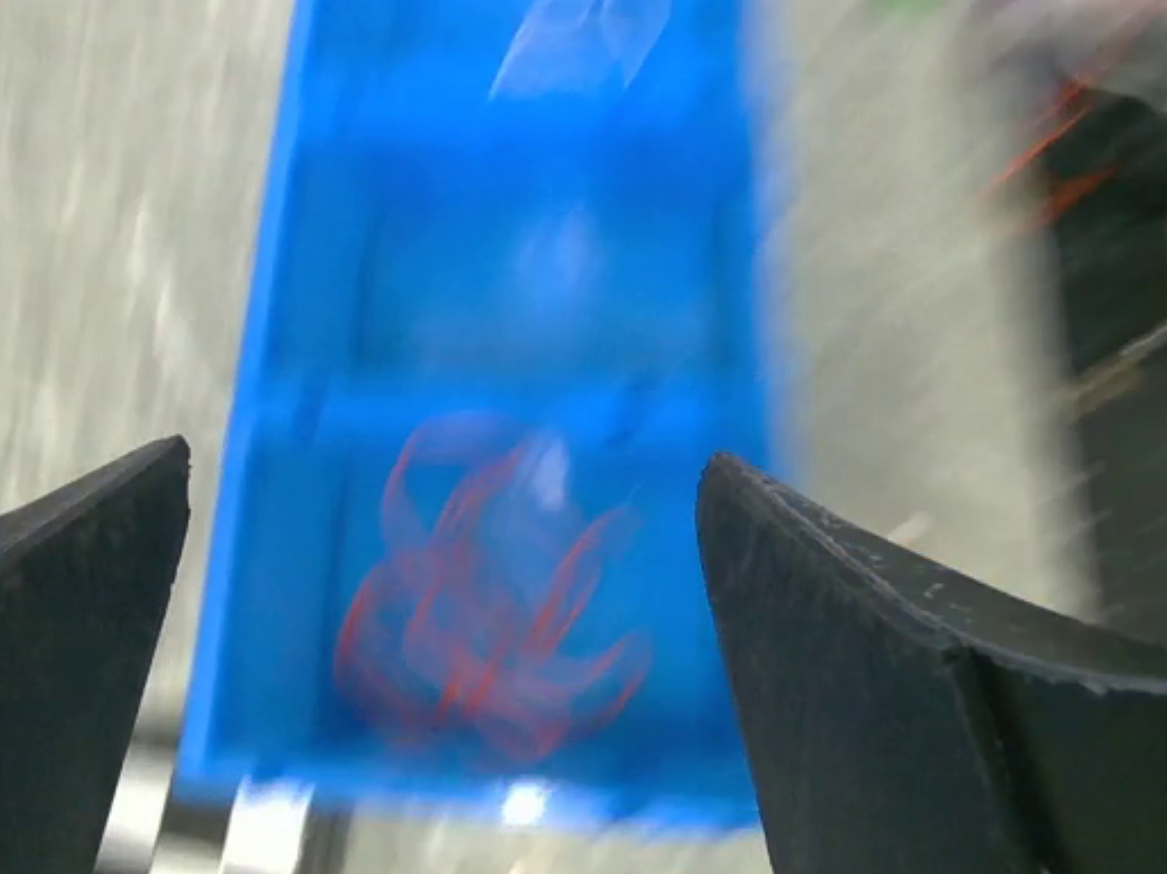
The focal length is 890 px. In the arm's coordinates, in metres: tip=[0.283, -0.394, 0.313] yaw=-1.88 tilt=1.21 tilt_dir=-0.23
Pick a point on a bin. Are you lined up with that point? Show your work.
Bin: at (271, 493)
Going straight down, the gripper lands at: (593, 591)
Offset right in the image ≈ -0.129 m
Offset up in the image ≈ 0.035 m
Image right, in the arm's axes = (cos(yaw), sin(yaw)) = (cos(-1.88), sin(-1.88)) = (-0.304, -0.953)
Image up, in the arm's axes = (-sin(yaw), cos(yaw)) = (0.953, -0.304)
Move = offset right * image right + offset up * image up = -0.129 * (-0.304, -0.953) + 0.035 * (0.953, -0.304) = (0.073, 0.112) m
New position = tip + move = (0.283, -0.394) + (0.073, 0.112) = (0.356, -0.282) m
Length of the move = sqrt(0.073^2 + 0.112^2) = 0.134 m
Lined up (within 0.02 m)? 0.134 >= 0.02, so no
